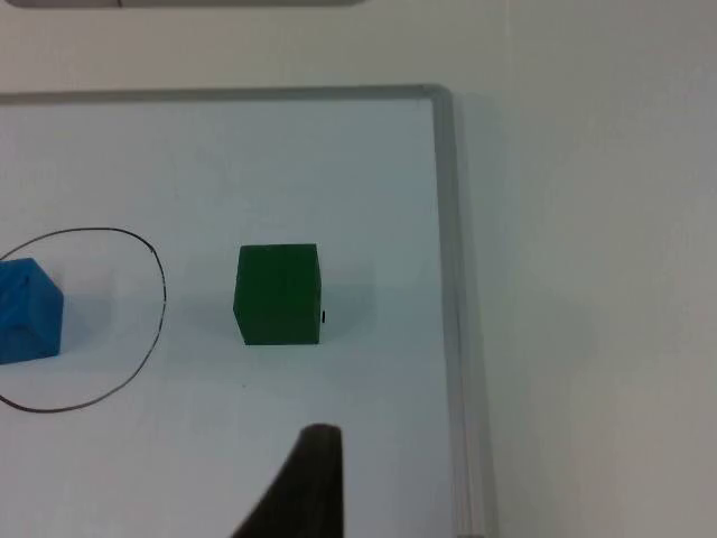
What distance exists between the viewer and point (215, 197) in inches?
20.58

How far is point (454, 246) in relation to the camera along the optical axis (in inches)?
19.11

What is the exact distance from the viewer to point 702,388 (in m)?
0.421

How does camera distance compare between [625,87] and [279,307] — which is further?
[625,87]

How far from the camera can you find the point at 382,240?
492 millimetres

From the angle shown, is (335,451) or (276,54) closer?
(335,451)

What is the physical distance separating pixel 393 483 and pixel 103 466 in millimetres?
175

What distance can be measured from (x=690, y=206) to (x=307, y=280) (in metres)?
0.285

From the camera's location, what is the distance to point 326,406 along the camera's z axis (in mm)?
426

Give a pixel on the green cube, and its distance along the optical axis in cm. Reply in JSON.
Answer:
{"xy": [278, 293], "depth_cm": 41.2}

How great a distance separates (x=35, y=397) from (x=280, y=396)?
6.27 inches

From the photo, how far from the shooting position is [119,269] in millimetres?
493

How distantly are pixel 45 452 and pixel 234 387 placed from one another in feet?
0.394

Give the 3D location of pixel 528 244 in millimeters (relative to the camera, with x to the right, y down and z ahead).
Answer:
(121, -31, 486)

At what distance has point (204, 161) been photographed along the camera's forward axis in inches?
21.39

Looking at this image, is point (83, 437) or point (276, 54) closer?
point (83, 437)

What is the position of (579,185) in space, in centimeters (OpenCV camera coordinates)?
(16.5, -7.7, 51.1)

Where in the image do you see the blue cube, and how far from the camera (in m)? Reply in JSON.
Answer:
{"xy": [24, 309], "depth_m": 0.418}

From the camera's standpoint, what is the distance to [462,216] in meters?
0.502
